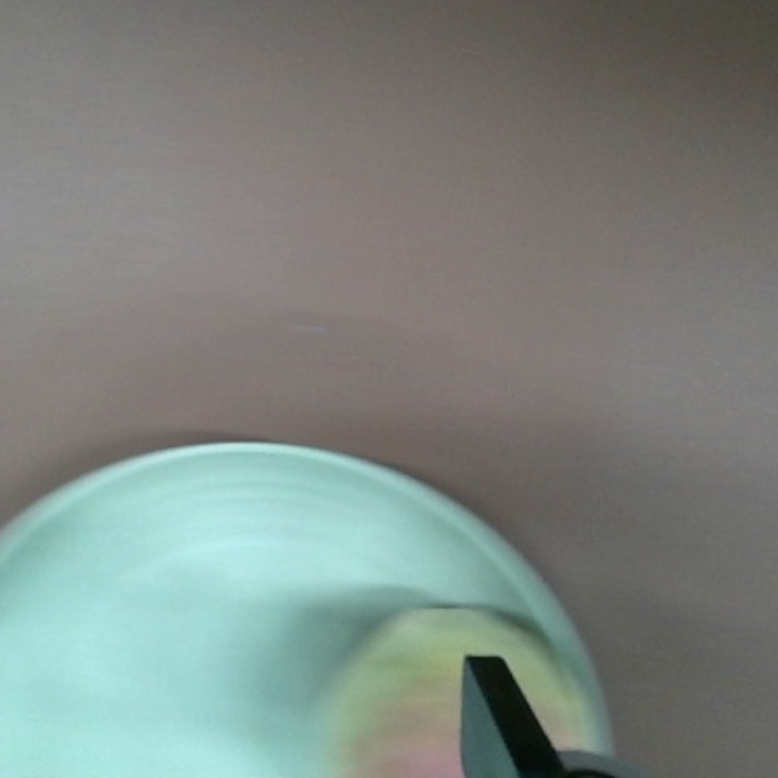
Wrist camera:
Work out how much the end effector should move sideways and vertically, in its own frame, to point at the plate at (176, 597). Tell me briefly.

It's 2.5 cm left and 2.8 cm down.

